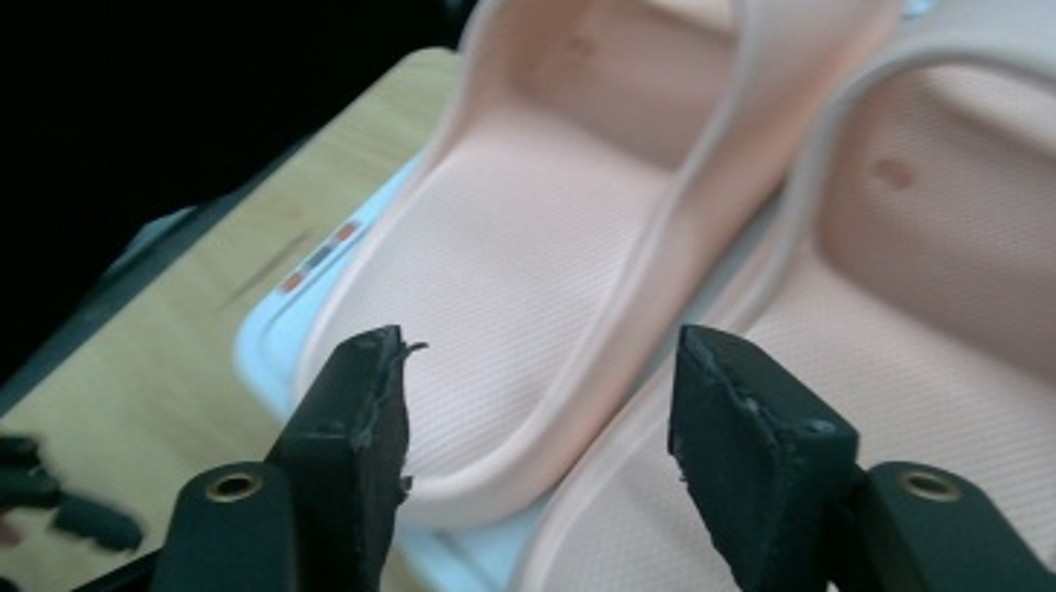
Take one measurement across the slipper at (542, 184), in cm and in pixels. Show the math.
Real span ~ 9.6 cm
Edges: (447, 116), (692, 291)
Span in pixels = sqrt((692 - 447)**2 + (291 - 116)**2) = 301 px
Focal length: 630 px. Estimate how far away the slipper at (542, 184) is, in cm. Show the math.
Depth = focal length * real span / span in pixels = 630 * 9.6 / 301 = 20.1 cm
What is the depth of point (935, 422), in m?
0.140
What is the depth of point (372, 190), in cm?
49.2
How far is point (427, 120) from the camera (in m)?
0.515
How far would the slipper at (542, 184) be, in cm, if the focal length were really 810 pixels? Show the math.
Depth = focal length * real span / span in pixels = 810 * 9.6 / 301 = 25.8 cm
